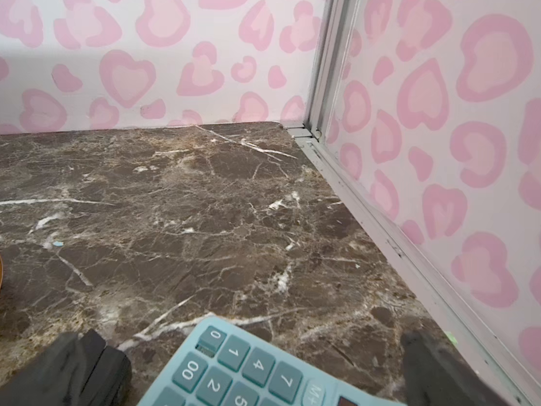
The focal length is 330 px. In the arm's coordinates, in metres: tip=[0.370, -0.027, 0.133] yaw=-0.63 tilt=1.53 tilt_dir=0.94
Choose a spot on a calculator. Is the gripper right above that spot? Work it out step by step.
Calculator: at (248, 396)
Going straight down, the gripper lands: below the image
Offset right in the image ≈ 0.010 m
Offset up in the image ≈ 0.038 m
Image right, in the arm's axes = (cos(yaw), sin(yaw)) = (cos(-0.63), sin(-0.63)) = (0.808, -0.589)
Image up, in the arm's axes = (-sin(yaw), cos(yaw)) = (0.589, 0.808)
Move = offset right × image right + offset up × image up = 0.010 × (0.808, -0.589) + 0.038 × (0.589, 0.808) = (0.030, 0.025) m
New position = tip + move = (0.370, -0.027) + (0.030, 0.025) = (0.400, -0.002) m
Length of the move = √(0.030² + 0.025²) = 0.039 m
Lined up (within 0.02 m)? 0.039 ≥ 0.02, so no
